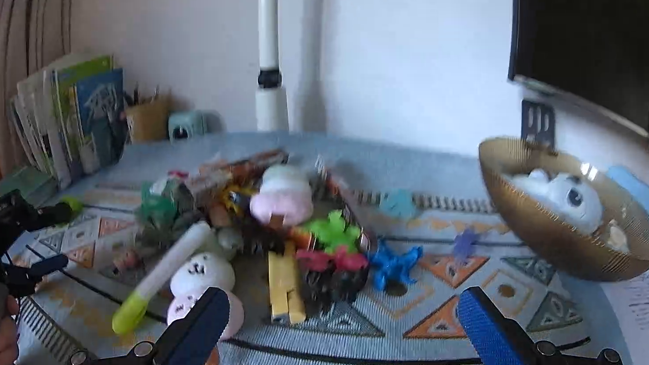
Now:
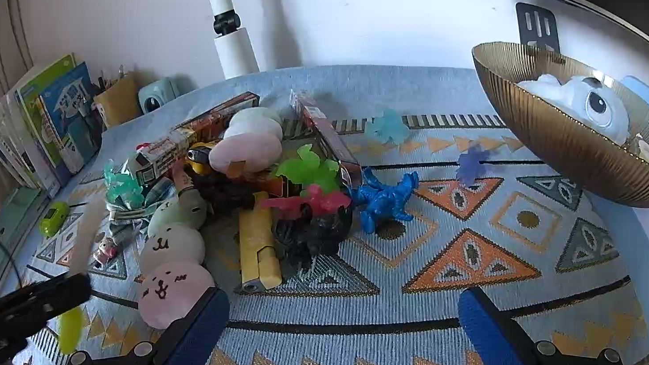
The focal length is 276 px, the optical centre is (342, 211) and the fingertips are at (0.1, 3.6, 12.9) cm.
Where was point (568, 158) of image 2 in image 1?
[544, 243]
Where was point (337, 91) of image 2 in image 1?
[358, 163]
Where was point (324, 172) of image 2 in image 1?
[347, 236]
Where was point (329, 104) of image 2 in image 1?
[351, 176]
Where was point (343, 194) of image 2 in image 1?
[362, 256]
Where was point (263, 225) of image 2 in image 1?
[292, 270]
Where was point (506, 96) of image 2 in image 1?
[498, 190]
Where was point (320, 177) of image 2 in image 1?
[343, 239]
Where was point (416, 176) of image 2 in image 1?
[422, 249]
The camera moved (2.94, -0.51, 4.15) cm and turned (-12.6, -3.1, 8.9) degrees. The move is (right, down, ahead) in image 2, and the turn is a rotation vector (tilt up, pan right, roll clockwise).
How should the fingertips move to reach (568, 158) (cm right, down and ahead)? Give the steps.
In image 1: (544, 243)
Lens distortion: too large to triangulate
Depth by eye ~ 13.6 cm
Right of the camera ~ 15.2 cm
Down from the camera ~ -3.6 cm
Offset = (right, down, depth) - fingertips = (15.2, -3.6, 13.6) - (0.1, 3.6, 12.9) = (15.1, -7.2, 0.7) cm
Would closing now pinch that exact spot? no
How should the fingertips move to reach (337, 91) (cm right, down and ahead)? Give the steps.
In image 1: (358, 163)
Lens distortion: small
With the camera's turn undone = (358, 163) rotated by (12.6, 3.1, -8.9) degrees = (361, 93)
Shift in x = 361 - 337 = 24 px
Pixels from centre = 361 - 342 = 19 px
Depth = (focal length * move right - pixels from centre * move ahead) / shift = (276 * 2.94 - 19 * 4.15) / 24 = (811.44 - 78.85) / 24 = 732.59 / 24 = 30.5 cm
Right of the camera ~ -0.6 cm
Down from the camera ~ -14.2 cm
Offset = (right, down, depth) - fingertips = (-0.6, -14.2, 30.5) - (0.1, 3.6, 12.9) = (-0.7, -17.8, 17.6) cm
Would closing now pinch that exact spot? no
